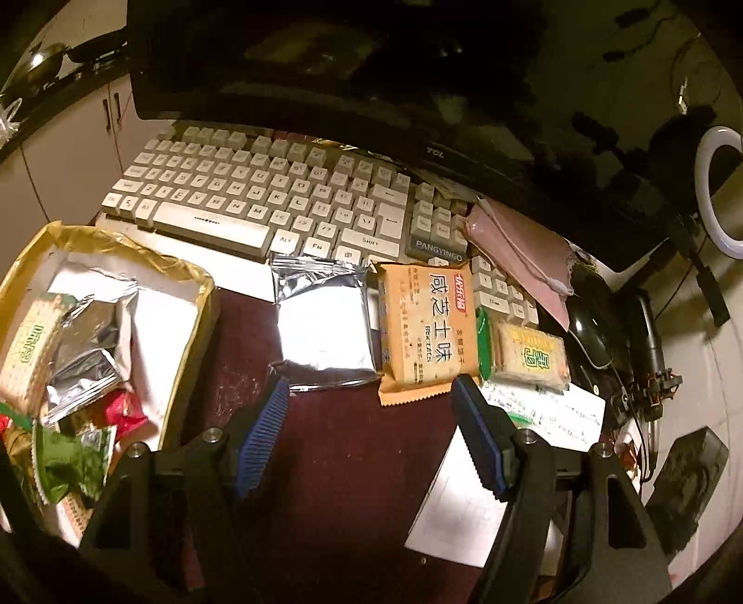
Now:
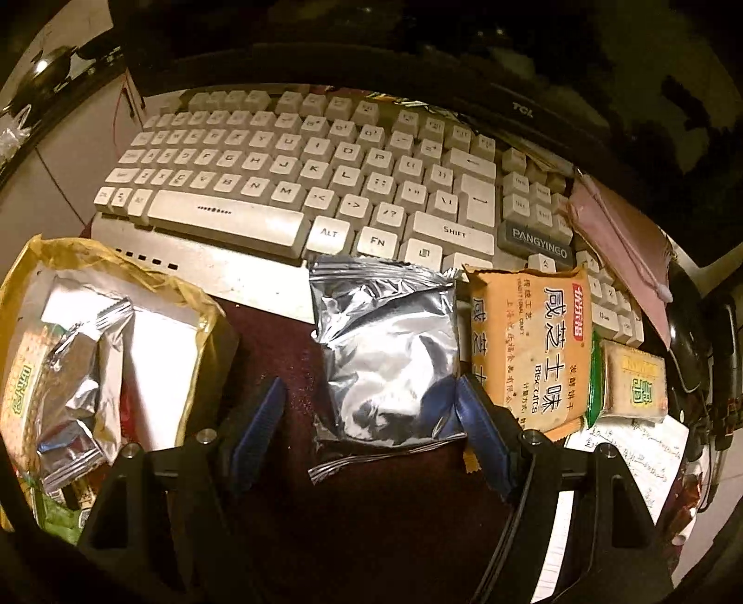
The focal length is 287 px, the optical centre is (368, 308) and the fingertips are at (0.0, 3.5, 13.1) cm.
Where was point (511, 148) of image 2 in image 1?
[422, 183]
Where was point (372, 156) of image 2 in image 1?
[317, 190]
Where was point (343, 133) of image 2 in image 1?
[299, 172]
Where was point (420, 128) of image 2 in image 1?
[354, 169]
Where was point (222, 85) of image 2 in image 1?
[210, 122]
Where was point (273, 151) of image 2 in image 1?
[249, 182]
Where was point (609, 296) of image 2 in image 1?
[500, 288]
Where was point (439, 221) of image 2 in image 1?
[360, 235]
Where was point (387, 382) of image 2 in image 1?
[321, 338]
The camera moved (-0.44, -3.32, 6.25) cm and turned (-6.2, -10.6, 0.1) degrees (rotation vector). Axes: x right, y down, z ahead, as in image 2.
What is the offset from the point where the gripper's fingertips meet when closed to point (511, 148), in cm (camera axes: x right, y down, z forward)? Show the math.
Same point in image 1: (422, 183)
Lens distortion: too large to triangulate
Estimated depth ≈ 15.8 cm
Right of the camera ≈ 9.8 cm
Down from the camera ≈ -11.0 cm
Offset = (right, down, depth) - fingertips = (9.8, -11.0, 15.8) - (0.0, 3.5, 13.1) = (9.8, -14.5, 2.7) cm
Between the fingers? no
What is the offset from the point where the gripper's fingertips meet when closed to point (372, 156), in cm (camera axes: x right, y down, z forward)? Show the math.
Same point in image 1: (317, 190)
Lens distortion: too large to triangulate
Estimated depth ≈ 14.4 cm
Right of the camera ≈ 0.2 cm
Down from the camera ≈ -8.4 cm
Offset = (right, down, depth) - fingertips = (0.2, -8.4, 14.4) - (0.0, 3.5, 13.1) = (0.2, -11.9, 1.3) cm
Between the fingers? no
